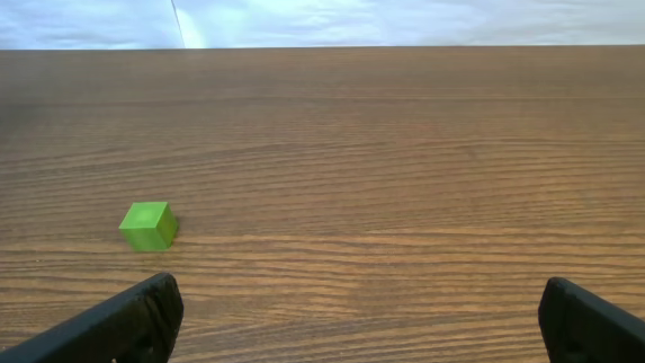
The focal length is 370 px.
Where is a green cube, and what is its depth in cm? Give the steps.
Location: (149, 226)
Endpoints: (148, 202), (148, 250)
Size in pixels = 250 − 202 = 48 px
Actual size ≈ 3.7 cm
Depth = focal length × actual size ÷ size in pixels = 370 × 3.7 ÷ 48 = 28.5 cm
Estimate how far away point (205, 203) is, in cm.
31.6
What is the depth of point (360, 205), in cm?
31.5
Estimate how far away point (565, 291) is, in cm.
8.8
